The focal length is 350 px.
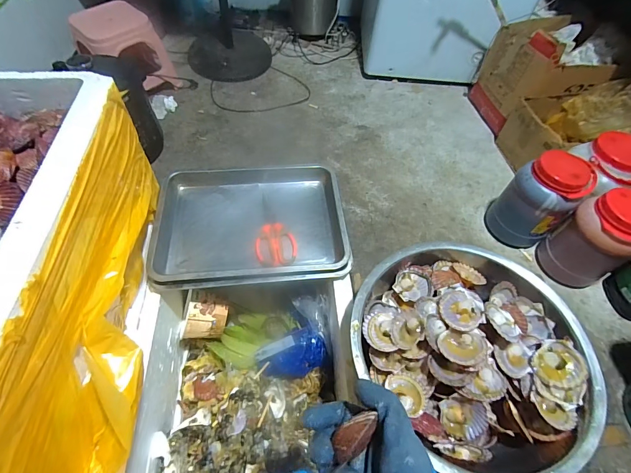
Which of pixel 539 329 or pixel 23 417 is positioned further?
pixel 539 329

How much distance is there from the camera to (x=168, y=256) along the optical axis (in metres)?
0.69

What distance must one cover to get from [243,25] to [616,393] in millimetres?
2003

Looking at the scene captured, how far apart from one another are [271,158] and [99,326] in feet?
3.10

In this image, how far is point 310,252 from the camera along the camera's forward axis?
72.2 centimetres

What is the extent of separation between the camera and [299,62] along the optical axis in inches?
65.77

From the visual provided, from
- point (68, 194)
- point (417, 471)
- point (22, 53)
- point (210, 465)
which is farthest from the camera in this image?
point (22, 53)

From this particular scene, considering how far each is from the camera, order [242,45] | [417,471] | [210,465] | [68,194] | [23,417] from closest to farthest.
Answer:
[417,471]
[23,417]
[68,194]
[210,465]
[242,45]

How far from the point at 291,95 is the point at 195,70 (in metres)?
0.43

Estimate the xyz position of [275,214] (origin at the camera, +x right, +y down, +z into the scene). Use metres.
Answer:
(-0.089, -0.049, 0.772)

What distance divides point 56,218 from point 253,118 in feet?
3.71

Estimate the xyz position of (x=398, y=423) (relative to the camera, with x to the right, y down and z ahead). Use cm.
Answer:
(7.2, 16.3, 30.2)

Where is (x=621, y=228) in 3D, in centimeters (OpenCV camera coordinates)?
(75.7, -2.1, 85.8)

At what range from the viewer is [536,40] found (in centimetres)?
118.4

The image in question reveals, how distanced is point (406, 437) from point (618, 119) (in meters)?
1.25

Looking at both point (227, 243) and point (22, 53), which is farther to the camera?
point (22, 53)

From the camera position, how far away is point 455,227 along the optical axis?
1142 millimetres

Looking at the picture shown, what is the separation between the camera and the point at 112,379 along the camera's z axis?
431 millimetres

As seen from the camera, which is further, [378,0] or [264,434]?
[378,0]

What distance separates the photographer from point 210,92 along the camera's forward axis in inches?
58.21

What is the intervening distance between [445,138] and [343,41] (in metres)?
0.83

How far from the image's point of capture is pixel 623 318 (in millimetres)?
975

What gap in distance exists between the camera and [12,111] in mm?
563
